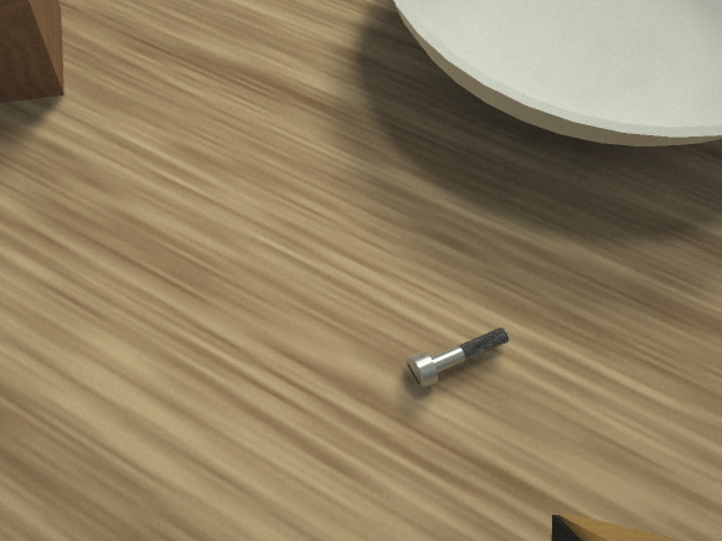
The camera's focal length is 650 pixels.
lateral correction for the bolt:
right
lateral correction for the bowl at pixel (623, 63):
right
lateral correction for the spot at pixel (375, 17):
right
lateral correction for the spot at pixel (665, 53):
right
